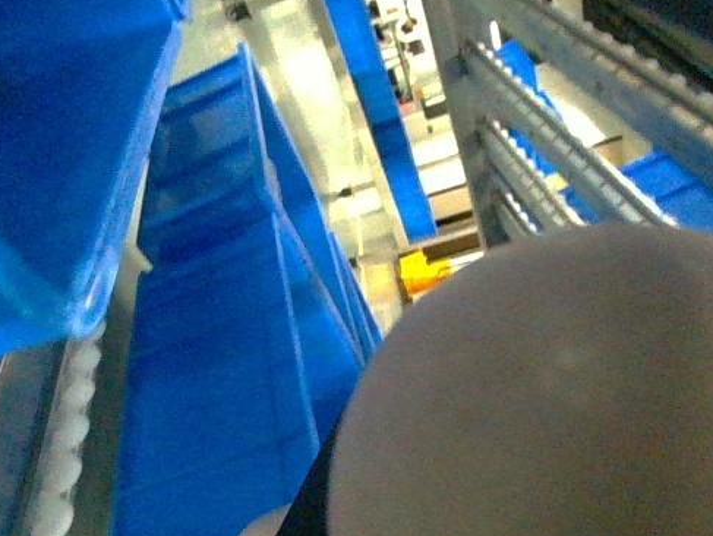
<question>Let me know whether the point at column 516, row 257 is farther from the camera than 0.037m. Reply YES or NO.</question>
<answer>YES</answer>
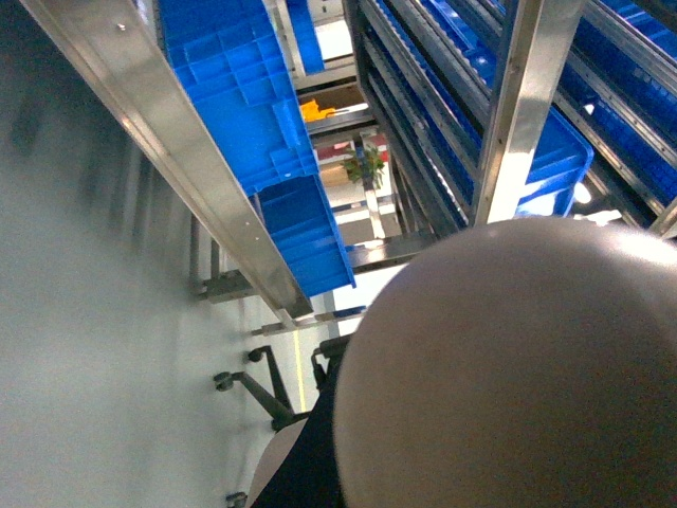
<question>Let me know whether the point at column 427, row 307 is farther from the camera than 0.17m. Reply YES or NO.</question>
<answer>NO</answer>
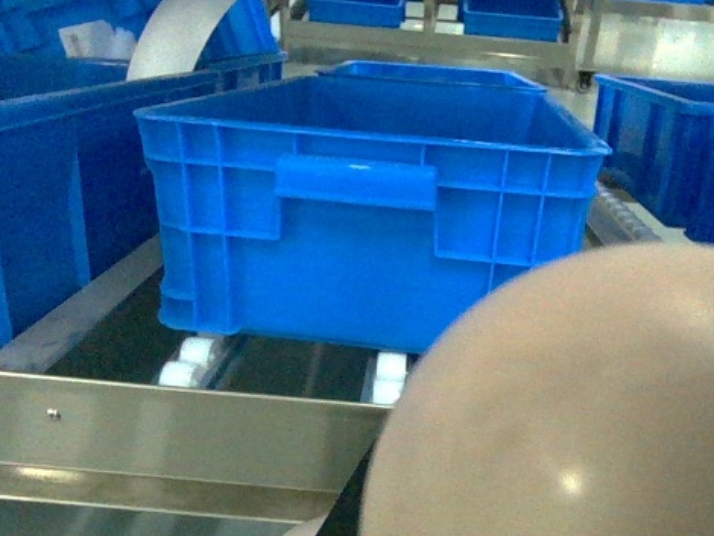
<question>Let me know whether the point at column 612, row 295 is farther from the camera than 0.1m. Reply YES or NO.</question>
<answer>NO</answer>
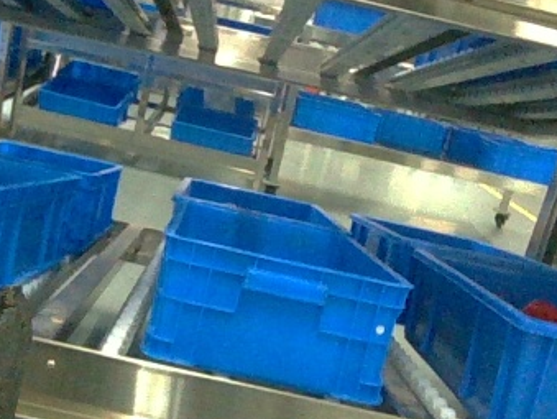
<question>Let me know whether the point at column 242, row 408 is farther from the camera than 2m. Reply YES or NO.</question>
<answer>NO</answer>
